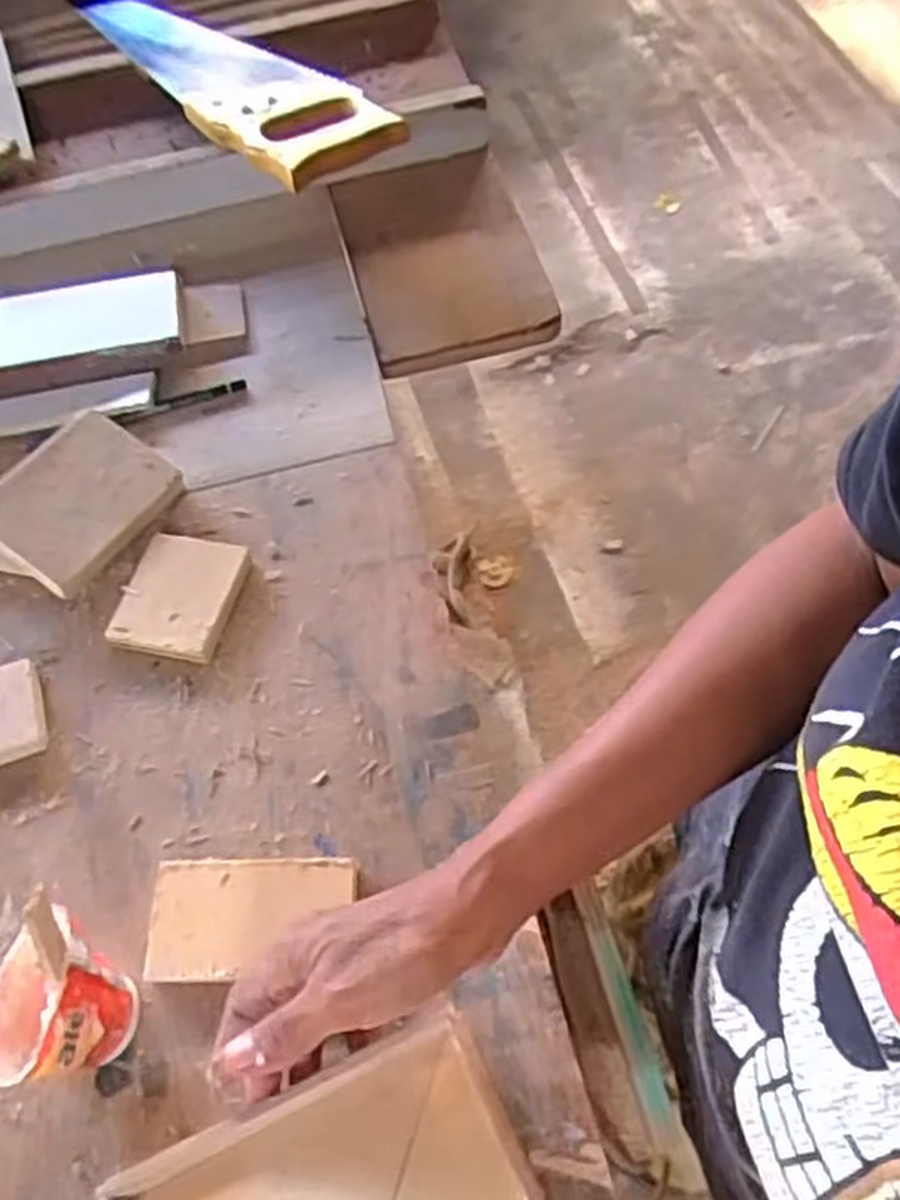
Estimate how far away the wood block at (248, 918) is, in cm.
46.3
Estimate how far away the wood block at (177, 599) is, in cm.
56.6
